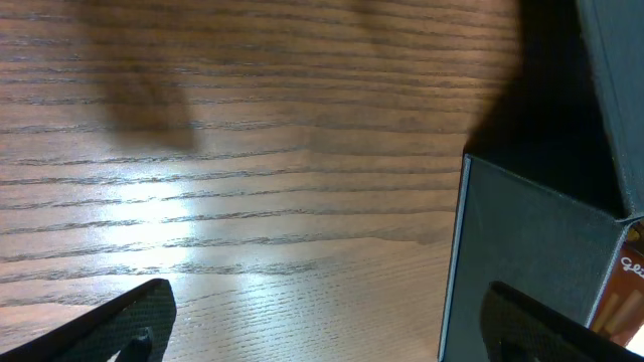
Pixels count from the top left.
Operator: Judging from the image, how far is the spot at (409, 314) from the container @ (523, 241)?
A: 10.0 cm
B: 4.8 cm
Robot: A
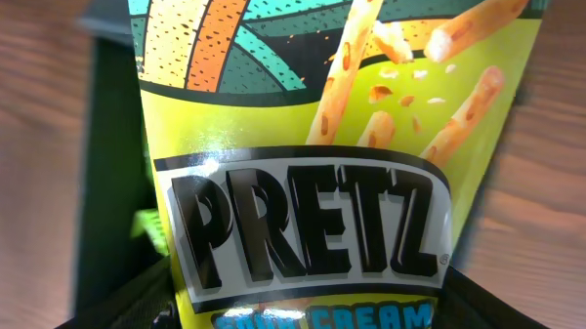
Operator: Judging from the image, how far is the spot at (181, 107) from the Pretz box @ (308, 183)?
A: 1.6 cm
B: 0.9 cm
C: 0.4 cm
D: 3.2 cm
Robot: D
